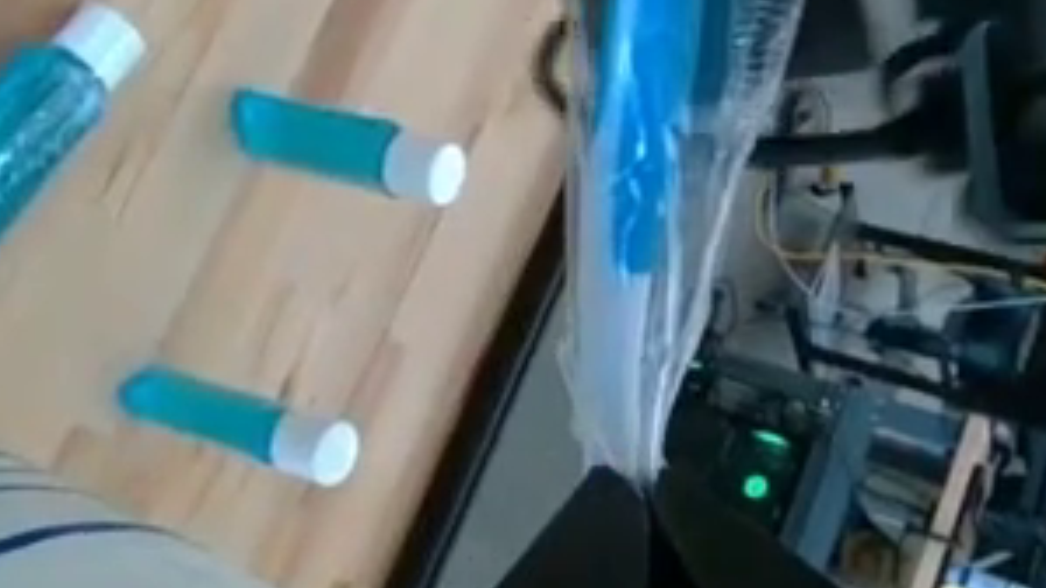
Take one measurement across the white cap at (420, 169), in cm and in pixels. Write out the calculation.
Actual span: about 2.9 cm
Edge pixels: (383, 159), (464, 181)
Span in pixels = sqrt((464 - 383)^2 + (181 - 159)^2) = 84 px
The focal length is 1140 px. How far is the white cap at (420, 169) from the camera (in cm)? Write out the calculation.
Depth = focal length * actual span / span in pixels = 1140 * 2.9 / 84 = 39.4 cm
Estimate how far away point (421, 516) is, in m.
0.624
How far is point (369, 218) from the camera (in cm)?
51.3
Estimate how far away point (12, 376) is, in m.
0.372
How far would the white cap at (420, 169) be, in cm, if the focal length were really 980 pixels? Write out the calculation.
Depth = focal length * actual span / span in pixels = 980 * 2.9 / 84 = 33.8 cm
